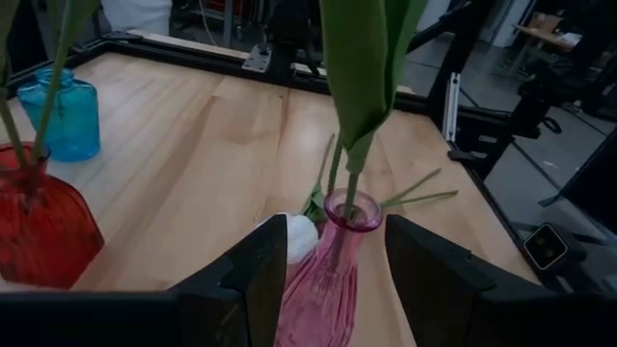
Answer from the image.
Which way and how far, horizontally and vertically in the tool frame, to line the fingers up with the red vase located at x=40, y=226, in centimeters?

left 21.2 centimetres / down 5.9 centimetres

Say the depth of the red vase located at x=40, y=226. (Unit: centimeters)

23.0 centimetres

